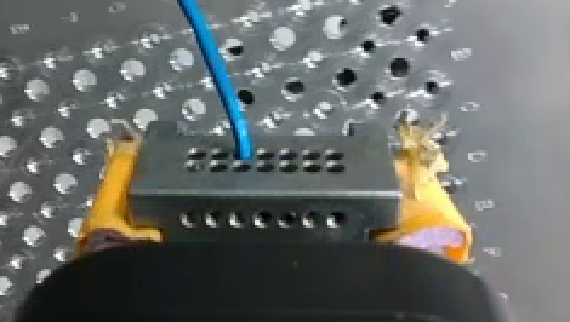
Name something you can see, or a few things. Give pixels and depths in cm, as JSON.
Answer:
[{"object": "grey connector", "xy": [260, 187], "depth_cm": 11.6}]

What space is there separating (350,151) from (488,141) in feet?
0.552

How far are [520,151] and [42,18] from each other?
0.191m

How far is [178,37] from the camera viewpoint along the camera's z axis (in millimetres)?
276

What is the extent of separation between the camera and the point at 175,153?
125 millimetres

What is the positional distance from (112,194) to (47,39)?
7.06 inches

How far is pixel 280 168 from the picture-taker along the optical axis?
0.396 ft

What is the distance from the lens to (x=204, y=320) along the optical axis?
0.079 metres

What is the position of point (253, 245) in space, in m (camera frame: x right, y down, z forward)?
(-0.004, 0.010, 0.090)

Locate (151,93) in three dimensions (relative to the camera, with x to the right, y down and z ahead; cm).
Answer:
(-5.3, -2.7, 28.4)

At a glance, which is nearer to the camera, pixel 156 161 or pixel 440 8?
pixel 156 161

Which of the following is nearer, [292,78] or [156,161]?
[156,161]

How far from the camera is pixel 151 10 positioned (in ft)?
0.897

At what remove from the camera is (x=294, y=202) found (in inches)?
4.53

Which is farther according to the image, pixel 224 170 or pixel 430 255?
pixel 224 170

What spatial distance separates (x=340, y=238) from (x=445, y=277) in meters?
0.034

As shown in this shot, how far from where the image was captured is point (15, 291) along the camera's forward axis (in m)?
0.316

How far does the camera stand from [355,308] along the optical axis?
8.0 cm
